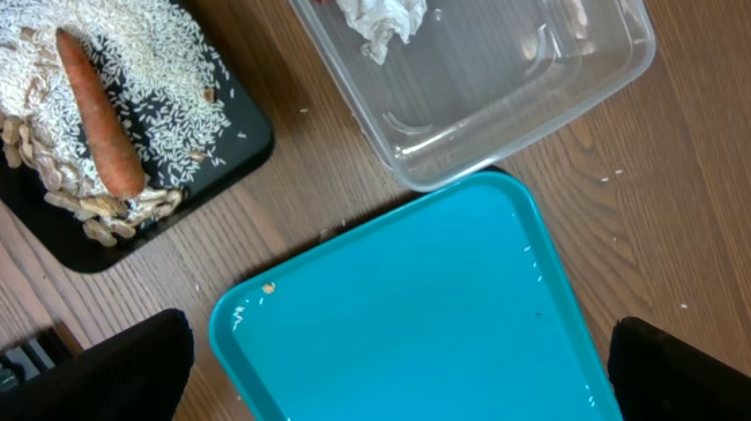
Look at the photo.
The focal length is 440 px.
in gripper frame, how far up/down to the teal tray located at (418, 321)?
In the gripper's frame, the vertical correction needed to align with the teal tray located at (418, 321) is 220mm down.
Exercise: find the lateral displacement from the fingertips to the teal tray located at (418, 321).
Roughly 14mm to the right for the teal tray located at (418, 321).
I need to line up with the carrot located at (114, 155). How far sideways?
Best guess: 207mm to the left.
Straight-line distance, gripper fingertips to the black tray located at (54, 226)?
It measures 358mm.
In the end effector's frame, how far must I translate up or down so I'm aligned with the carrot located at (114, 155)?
The TCP, moving up or down in the gripper frame to center on the carrot located at (114, 155), needs to go 50mm down.
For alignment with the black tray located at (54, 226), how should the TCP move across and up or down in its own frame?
In the gripper's own frame, pointing the fingers straight at the black tray located at (54, 226) calls for a shift of 268mm to the left and 106mm down.
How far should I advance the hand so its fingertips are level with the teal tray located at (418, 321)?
About 231mm along the axis.
